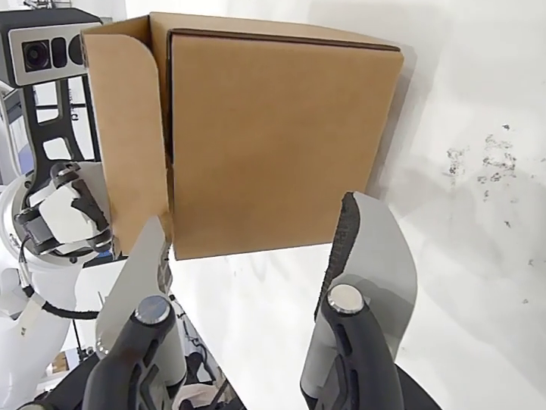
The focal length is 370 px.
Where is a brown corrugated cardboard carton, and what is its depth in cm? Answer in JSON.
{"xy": [236, 133], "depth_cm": 11.7}
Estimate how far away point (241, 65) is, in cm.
10.6
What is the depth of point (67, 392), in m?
0.079
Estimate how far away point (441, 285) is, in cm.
13.7
